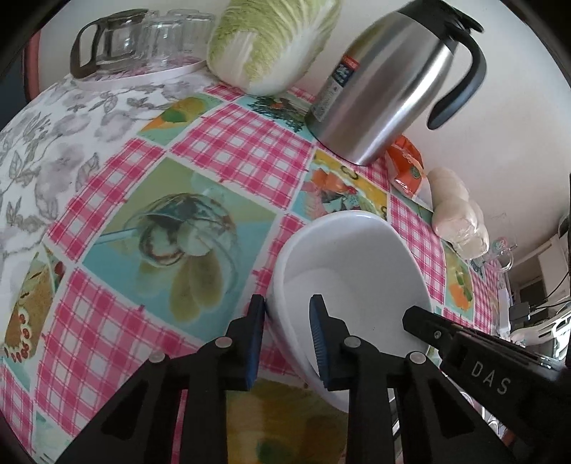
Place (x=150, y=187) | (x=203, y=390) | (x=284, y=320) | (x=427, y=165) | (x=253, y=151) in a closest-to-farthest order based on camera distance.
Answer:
(x=203, y=390)
(x=284, y=320)
(x=150, y=187)
(x=253, y=151)
(x=427, y=165)

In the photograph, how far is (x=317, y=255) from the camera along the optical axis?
0.495ft

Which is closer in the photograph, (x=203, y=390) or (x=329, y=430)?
(x=203, y=390)

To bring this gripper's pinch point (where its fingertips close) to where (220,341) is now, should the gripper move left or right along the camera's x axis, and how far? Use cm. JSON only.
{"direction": "left", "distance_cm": 2.5}

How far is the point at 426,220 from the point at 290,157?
23.6 centimetres

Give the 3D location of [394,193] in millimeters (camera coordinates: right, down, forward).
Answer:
(158, -74, 280)

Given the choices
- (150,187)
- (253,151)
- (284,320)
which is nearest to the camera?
(284,320)

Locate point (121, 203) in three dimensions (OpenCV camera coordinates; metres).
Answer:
(-0.126, -0.032, 0.133)

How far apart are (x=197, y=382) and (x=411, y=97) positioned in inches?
11.83

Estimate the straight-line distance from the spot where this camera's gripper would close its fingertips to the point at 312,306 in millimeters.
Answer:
27

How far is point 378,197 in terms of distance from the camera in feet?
0.85

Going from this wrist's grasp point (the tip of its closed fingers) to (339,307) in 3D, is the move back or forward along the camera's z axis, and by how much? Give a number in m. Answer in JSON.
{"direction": "forward", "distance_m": 0.034}

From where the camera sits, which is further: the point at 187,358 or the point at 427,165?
the point at 427,165

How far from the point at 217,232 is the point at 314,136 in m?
0.20

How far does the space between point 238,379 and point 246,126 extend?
0.24m

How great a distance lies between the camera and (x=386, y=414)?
4.2 cm

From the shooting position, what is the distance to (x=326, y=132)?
252 millimetres

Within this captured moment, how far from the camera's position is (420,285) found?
0.13 metres

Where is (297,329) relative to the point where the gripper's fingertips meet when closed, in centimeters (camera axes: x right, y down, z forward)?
(1.0, 2.5, 1.7)

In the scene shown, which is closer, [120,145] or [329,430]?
[329,430]

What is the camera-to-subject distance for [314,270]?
166 millimetres

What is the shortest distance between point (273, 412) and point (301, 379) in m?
0.03

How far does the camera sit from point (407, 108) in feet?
0.63

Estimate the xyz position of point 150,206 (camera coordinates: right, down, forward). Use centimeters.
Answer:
(-10.2, -2.9, 14.2)

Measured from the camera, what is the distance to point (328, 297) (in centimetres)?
16.5

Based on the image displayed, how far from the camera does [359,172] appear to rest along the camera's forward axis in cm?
26.9

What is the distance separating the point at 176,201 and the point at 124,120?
0.14m
